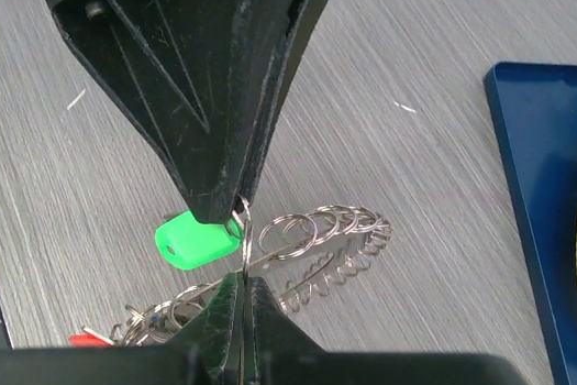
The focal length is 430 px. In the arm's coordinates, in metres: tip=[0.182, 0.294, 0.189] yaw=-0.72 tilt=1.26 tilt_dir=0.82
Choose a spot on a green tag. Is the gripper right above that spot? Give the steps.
Green tag: at (188, 243)
Spot straight below the gripper: (223, 347)
Offset right in the picture ~ -0.021 m
Offset up in the picture ~ 0.018 m
Picture right, in the arm's axes = (cos(yaw), sin(yaw)) = (cos(-0.72), sin(-0.72)) = (0.752, -0.659)
Picture up, in the arm's axes = (-sin(yaw), cos(yaw)) = (0.659, 0.752)
Move = offset right * picture right + offset up * picture up = -0.021 * (0.752, -0.659) + 0.018 * (0.659, 0.752) = (-0.004, 0.027) m
Target = tip + move = (0.182, 0.294) + (-0.004, 0.027) = (0.178, 0.321) m
Length of the move = sqrt((-0.004)**2 + 0.027**2) = 0.027 m
Lined up (within 0.02 m)? 0.027 >= 0.02, so no
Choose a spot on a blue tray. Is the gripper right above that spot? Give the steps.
Blue tray: at (546, 107)
Spot straight below the gripper: (223, 347)
Offset right in the picture ~ 0.306 m
Offset up in the picture ~ 0.231 m
Picture right, in the arm's axes = (cos(yaw), sin(yaw)) = (cos(-0.72), sin(-0.72)) = (0.752, -0.659)
Picture up, in the arm's axes = (-sin(yaw), cos(yaw)) = (0.659, 0.752)
Move = offset right * picture right + offset up * picture up = 0.306 * (0.752, -0.659) + 0.231 * (0.659, 0.752) = (0.382, -0.028) m
Target = tip + move = (0.182, 0.294) + (0.382, -0.028) = (0.564, 0.266) m
Length of the move = sqrt(0.382**2 + (-0.028)**2) = 0.383 m
Lined up (within 0.02 m)? 0.383 >= 0.02, so no
